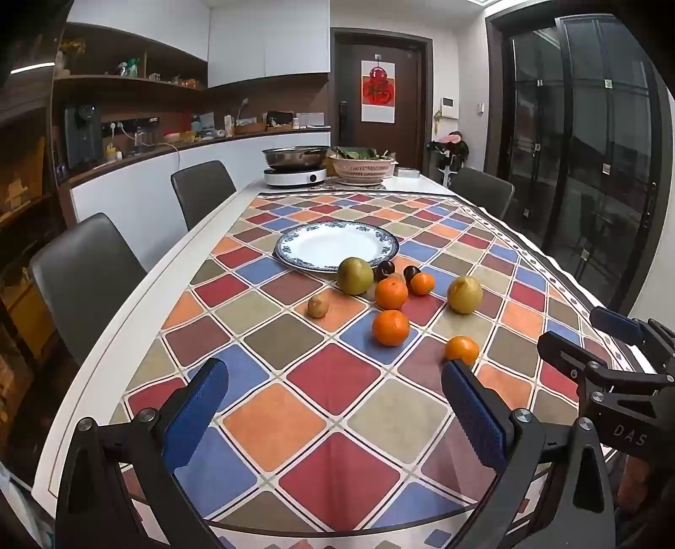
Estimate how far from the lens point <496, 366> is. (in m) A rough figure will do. Point <496, 366> sits about 0.23 m away.
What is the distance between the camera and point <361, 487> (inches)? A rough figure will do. 6 in.
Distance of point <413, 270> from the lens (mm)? Estimated at 361 mm.
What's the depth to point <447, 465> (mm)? Somewhere near 156 mm.
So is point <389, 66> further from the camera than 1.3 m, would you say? Yes
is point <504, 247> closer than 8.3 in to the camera No
